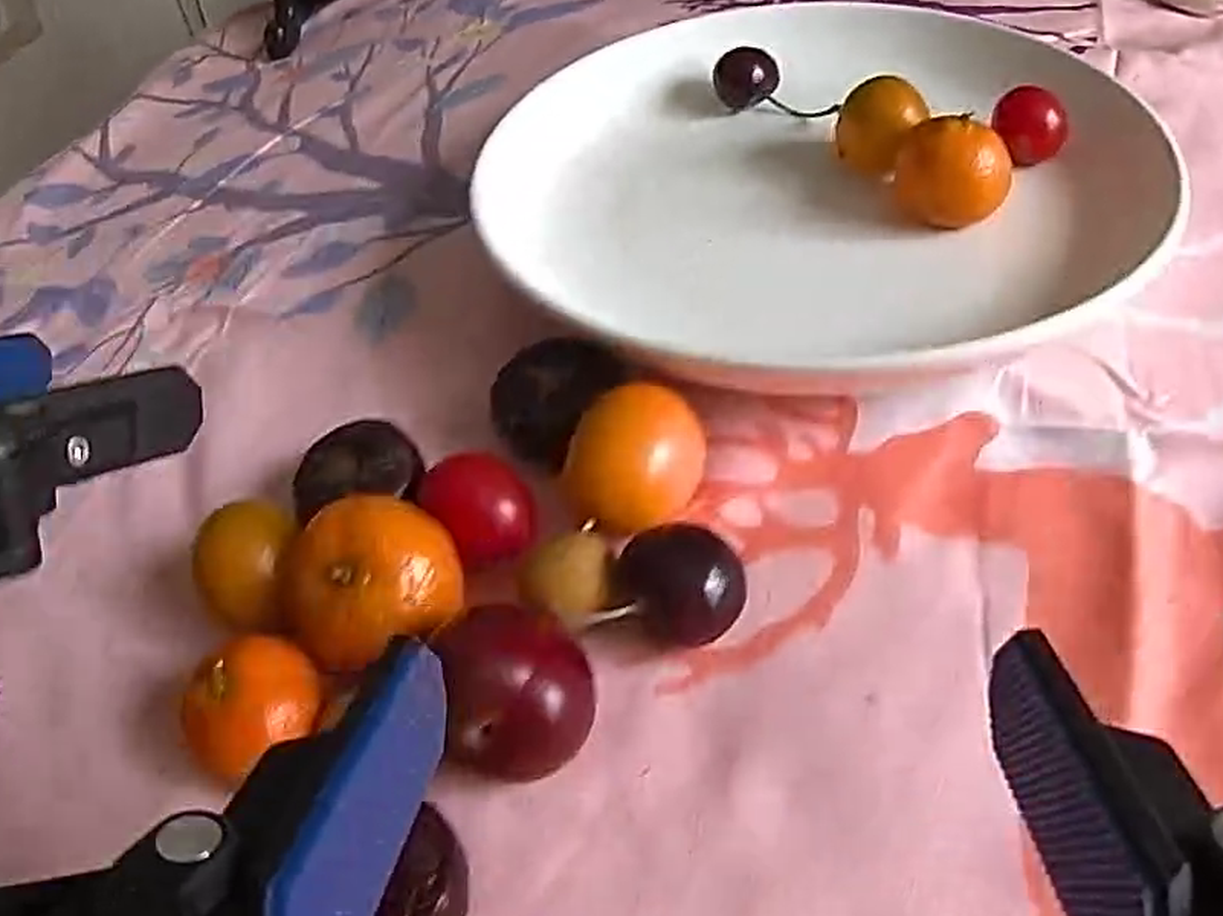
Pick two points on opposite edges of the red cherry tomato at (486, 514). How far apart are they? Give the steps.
Real span ≈ 3.1 cm
Endpoints: (444, 458), (517, 554)
Span in the image = √((517 - 444)² + (554 - 458)²) = 121 px
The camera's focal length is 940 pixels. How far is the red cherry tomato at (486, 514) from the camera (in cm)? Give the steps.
Depth = focal length · real span / span in the image = 940 · 3.1 / 121 = 24.1 cm
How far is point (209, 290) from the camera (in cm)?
35.3
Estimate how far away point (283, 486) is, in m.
0.271
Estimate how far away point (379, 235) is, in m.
0.367
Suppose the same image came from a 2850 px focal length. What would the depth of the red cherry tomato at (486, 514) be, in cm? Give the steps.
Depth = focal length · real span / span in the image = 2850 · 3.1 / 121 = 73.0 cm
